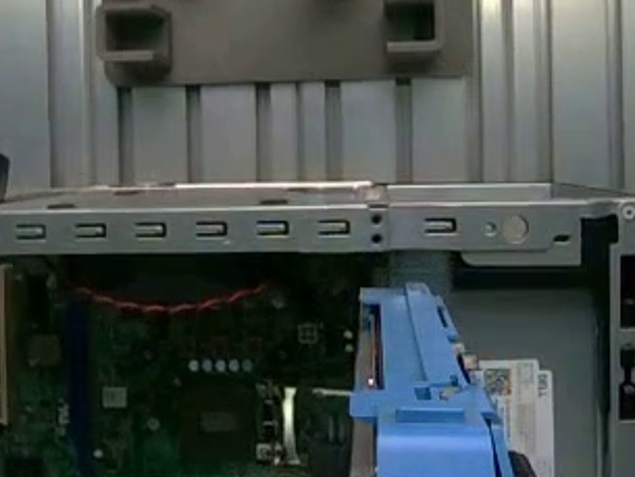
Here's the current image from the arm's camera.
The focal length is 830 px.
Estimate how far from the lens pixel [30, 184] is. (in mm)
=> 480 millimeters.
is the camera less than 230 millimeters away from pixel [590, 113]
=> No.
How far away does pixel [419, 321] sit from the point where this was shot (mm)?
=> 211 millimeters.
